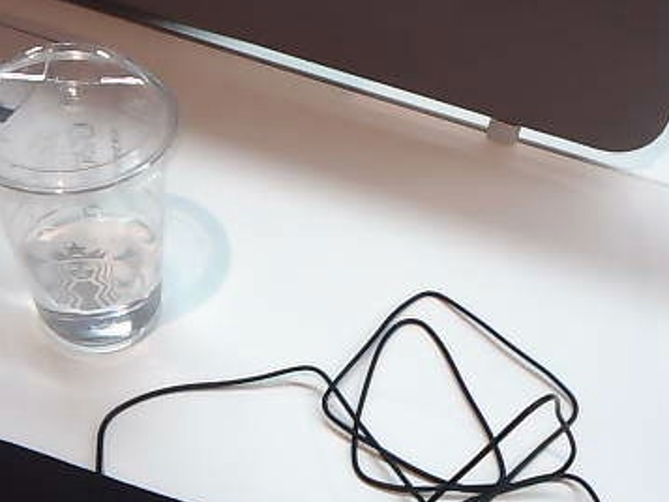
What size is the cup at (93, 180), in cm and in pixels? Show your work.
Real span: about 15.3 cm
Endpoints: (28, 51), (159, 309)
Span in pixels = sqrt((159 - 28)^2 + (309 - 51)^2) = 289 px
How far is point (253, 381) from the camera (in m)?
0.472
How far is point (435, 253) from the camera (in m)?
0.552
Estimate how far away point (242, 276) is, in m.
0.519
